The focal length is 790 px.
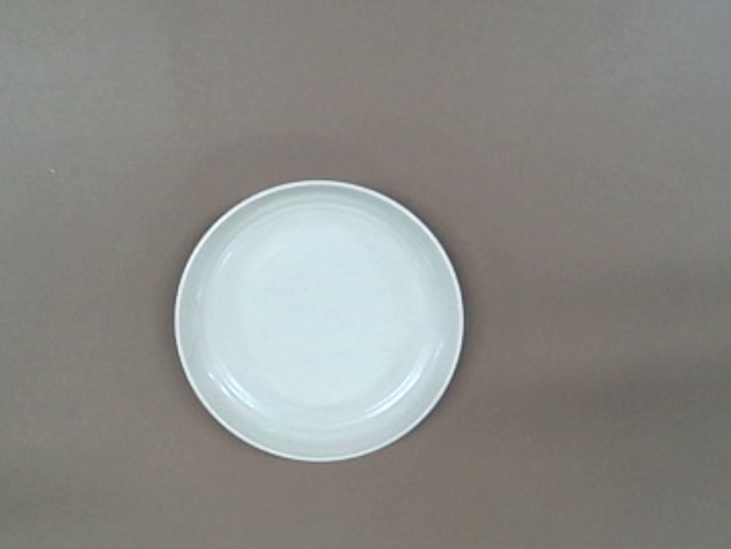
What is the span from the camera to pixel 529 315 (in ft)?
1.855

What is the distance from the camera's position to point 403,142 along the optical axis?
0.544m

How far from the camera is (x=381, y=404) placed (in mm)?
566

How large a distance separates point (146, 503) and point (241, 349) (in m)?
0.144

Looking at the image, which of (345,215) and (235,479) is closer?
(345,215)

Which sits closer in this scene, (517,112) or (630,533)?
(517,112)

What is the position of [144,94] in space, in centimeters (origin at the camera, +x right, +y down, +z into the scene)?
(-15.0, -12.2, 53.3)

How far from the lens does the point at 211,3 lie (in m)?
0.525

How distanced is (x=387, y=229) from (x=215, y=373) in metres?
0.159

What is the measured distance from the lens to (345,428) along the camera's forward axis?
56.6 centimetres

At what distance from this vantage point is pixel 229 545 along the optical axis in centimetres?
59.1

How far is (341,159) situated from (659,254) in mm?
235

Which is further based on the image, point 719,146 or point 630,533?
point 630,533

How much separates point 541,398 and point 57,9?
1.418ft

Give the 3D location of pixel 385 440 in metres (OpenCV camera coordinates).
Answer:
(0.014, 0.118, 0.555)

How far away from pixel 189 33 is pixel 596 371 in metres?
0.372

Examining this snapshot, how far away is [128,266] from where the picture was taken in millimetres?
553

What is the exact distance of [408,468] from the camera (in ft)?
1.914

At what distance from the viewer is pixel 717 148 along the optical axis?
1.803 ft

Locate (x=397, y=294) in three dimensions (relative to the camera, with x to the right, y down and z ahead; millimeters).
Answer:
(23, 15, 557)

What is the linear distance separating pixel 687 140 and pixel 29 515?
0.553m
